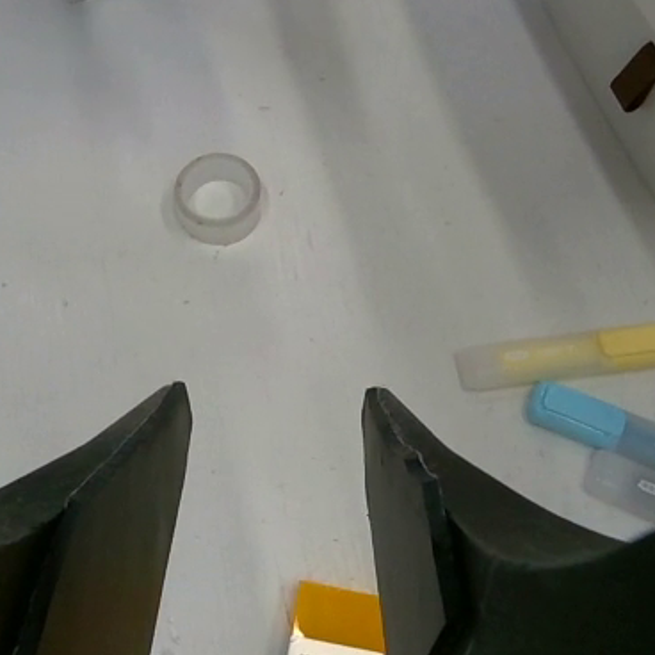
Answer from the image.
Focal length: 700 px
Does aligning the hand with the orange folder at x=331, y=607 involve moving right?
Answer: yes
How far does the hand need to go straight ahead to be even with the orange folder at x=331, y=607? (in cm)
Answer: Close to 1.8cm.
